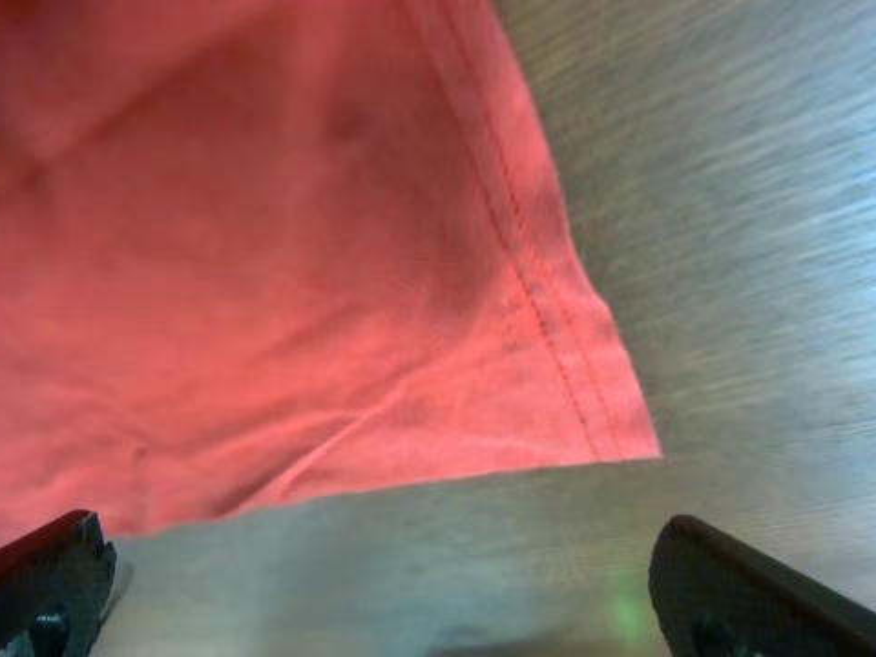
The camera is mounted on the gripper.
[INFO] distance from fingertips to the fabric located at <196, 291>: 3.6 in
